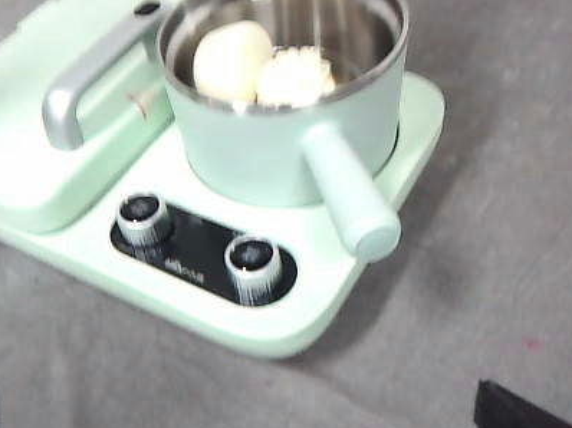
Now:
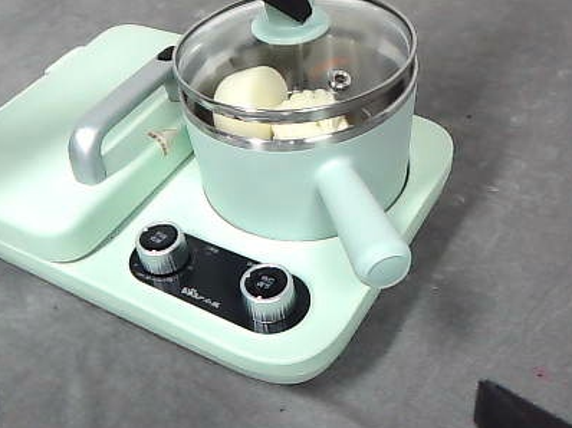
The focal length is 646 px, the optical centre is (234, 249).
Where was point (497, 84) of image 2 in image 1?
[491, 36]
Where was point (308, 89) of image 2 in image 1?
[293, 47]
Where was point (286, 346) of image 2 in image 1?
[273, 321]
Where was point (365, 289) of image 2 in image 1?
[353, 261]
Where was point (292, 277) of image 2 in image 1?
[278, 249]
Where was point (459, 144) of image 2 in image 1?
[450, 101]
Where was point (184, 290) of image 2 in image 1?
[168, 263]
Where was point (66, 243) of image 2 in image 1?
[44, 215]
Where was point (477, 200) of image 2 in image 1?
[469, 162]
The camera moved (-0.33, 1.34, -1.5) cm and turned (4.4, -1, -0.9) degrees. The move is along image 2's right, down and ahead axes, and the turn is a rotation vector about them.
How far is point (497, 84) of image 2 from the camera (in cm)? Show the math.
Same point in image 1: (491, 36)
Lens distortion: small
Without the rotation = (491, 36) rotated by (-4.4, 1, 0.9) degrees = (501, 93)
Shift in y = 93 - 84 = 9 px, too small to triangulate
Estimated depth ~ 61.5 cm
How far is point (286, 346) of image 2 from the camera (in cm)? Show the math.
Same point in image 1: (273, 321)
Lens distortion: small
Without the rotation = (273, 321) rotated by (-4.4, 1, 0.9) degrees = (283, 373)
Shift in y = 373 - 346 = 27 px
Pixels from centre = 373 - 249 = 124 px
Depth = (focal length * move down - pixels from centre * move ahead) / shift = (646 * 1.34 - 124 * (-1.5)) / 27 = (865.64 - (-186)) / 27 = 1051.64 / 27 = 38.9 cm
